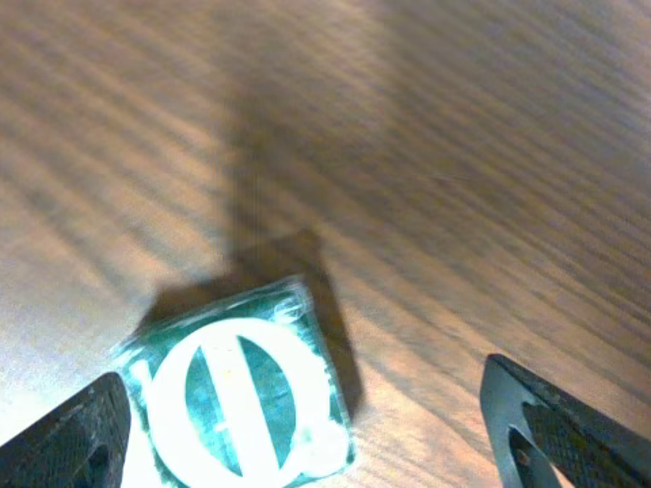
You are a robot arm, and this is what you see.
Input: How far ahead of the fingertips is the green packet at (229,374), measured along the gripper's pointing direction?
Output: 3.3 cm.
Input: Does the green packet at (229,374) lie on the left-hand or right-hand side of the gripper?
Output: Left.
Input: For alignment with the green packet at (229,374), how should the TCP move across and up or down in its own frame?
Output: 1.9 cm to the left, then 2.1 cm down.
